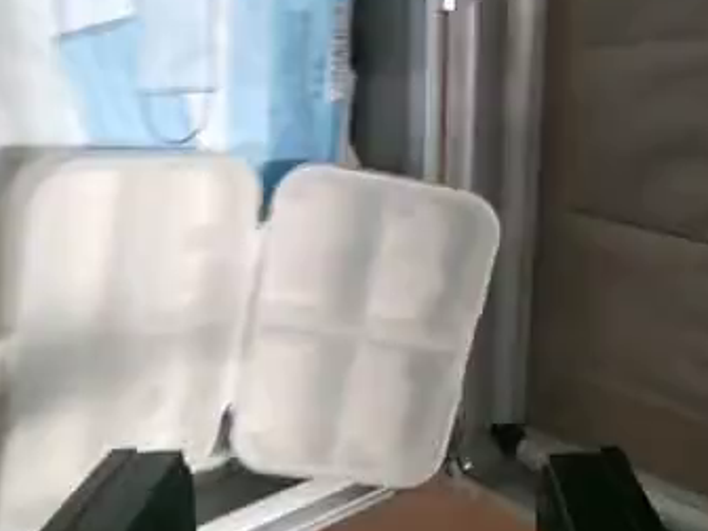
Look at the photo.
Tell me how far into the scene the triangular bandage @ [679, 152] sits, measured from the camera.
I'd say 24.4 cm.
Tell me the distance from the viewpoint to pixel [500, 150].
Estimated at 28.7 cm.
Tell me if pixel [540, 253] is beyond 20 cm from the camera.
yep
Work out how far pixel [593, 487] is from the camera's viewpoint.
That's 12.3 cm.
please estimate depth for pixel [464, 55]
Looks like 27.1 cm.
